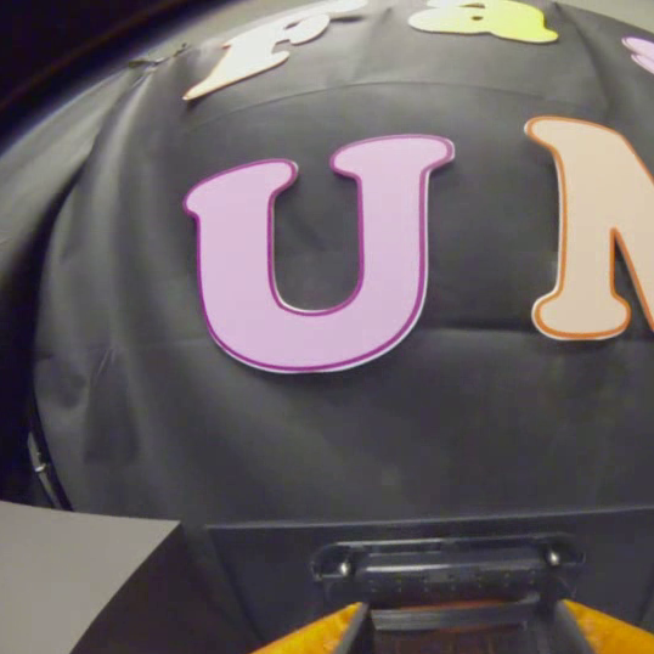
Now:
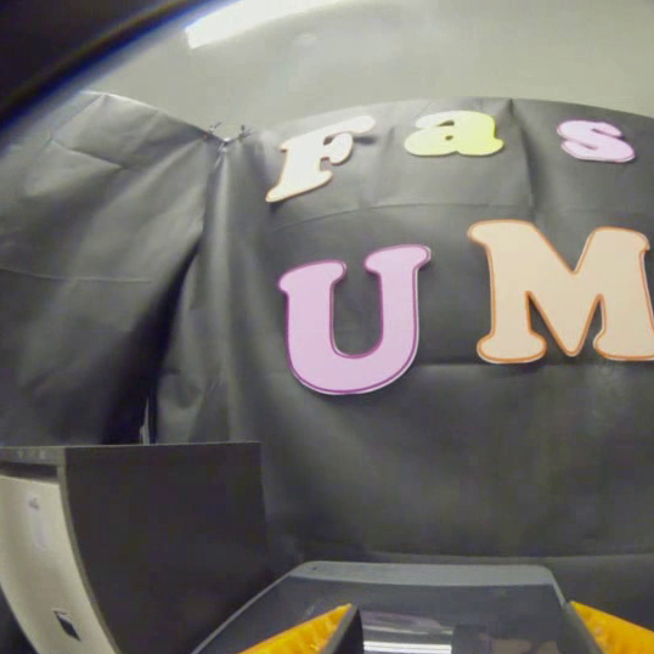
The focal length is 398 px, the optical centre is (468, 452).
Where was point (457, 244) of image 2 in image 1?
[500, 143]
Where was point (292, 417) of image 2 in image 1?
[219, 408]
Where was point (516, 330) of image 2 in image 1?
[591, 287]
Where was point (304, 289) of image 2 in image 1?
[225, 206]
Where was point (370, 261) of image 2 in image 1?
[342, 159]
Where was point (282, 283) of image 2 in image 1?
[191, 201]
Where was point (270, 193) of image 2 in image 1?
[192, 90]
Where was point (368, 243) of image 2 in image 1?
[341, 133]
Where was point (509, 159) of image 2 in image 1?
[568, 53]
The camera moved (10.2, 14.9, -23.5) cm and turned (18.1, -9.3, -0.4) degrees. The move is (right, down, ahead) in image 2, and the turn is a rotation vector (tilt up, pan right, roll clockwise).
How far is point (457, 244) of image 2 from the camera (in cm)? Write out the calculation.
Same point in image 1: (500, 143)
Lens distortion: too large to triangulate
Depth by eye: about 60.8 cm
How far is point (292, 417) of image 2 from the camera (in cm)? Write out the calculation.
Same point in image 1: (219, 408)
Lens distortion: too large to triangulate
Depth by eye: about 67.1 cm
